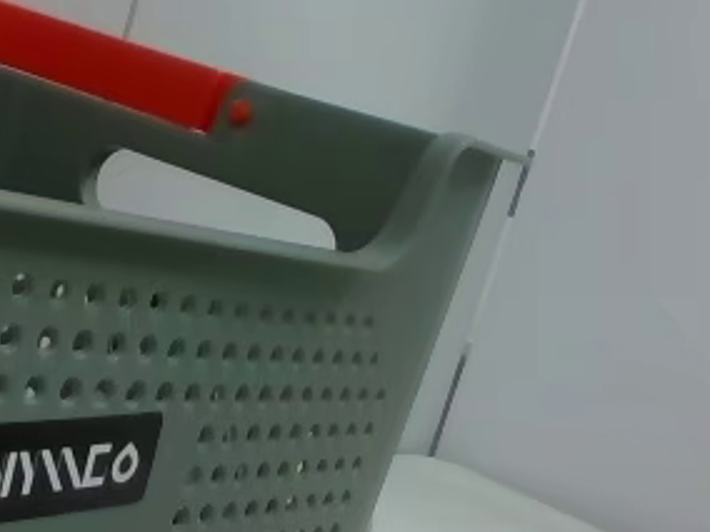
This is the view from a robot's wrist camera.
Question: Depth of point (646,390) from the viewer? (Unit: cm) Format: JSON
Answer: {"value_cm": 92.6}

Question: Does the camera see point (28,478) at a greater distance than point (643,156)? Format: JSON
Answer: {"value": false}

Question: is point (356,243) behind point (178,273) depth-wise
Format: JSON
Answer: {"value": true}

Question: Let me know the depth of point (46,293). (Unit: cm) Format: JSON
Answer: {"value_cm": 29.2}

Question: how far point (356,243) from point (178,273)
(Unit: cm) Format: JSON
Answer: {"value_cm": 16.8}

